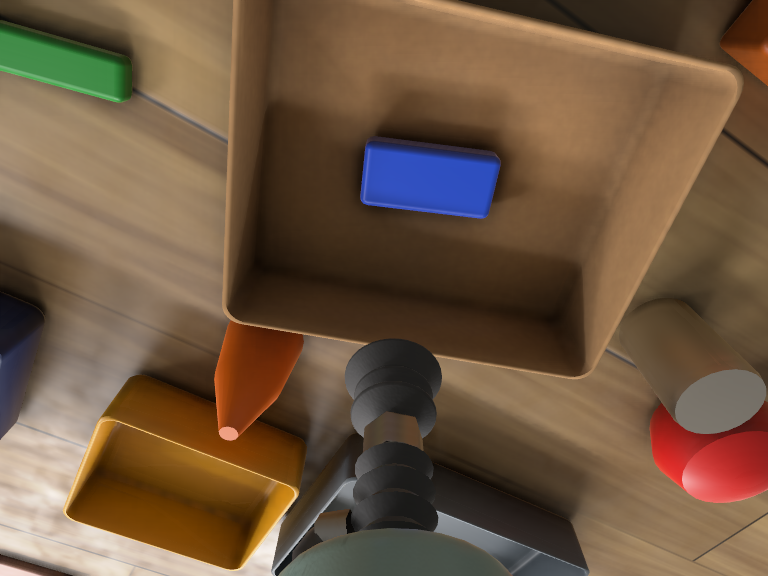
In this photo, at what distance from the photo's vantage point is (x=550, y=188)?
267 mm

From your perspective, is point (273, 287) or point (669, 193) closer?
point (669, 193)

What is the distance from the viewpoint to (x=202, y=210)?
0.914 feet

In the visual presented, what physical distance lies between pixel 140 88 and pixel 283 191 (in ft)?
0.29

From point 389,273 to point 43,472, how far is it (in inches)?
13.36

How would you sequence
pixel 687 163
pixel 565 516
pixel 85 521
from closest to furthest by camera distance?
pixel 687 163 < pixel 85 521 < pixel 565 516

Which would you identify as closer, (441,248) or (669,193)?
(669,193)

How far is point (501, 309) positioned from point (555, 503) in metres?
0.21

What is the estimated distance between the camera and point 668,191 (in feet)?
0.72

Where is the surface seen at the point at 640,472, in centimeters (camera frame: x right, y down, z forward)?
(20.7, 14.9, 38.5)

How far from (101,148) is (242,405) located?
0.16 metres

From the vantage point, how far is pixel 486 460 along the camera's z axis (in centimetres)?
38.0

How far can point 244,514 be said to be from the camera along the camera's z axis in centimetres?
41.1

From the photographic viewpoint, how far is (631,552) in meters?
0.44

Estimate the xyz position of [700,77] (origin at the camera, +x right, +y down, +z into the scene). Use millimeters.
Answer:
(139, -92, 209)

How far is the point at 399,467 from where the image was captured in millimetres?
89

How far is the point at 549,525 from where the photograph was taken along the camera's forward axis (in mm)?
391

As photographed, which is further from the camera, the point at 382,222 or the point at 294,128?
the point at 382,222

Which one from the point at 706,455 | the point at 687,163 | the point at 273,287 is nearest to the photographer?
the point at 687,163

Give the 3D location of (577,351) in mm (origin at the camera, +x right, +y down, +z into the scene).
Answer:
(111, 36, 273)

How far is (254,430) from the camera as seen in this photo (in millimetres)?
348

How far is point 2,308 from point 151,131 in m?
0.15

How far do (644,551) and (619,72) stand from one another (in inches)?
16.50
